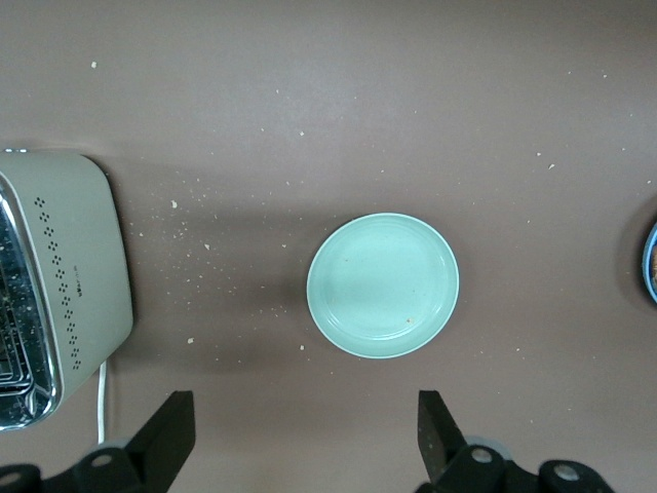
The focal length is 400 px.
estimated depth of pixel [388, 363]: 566 millimeters
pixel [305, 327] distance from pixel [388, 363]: 131 millimeters
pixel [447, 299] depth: 530 millimeters
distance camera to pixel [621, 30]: 477 millimeters
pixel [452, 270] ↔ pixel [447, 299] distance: 41 millimeters
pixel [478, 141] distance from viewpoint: 498 millimeters
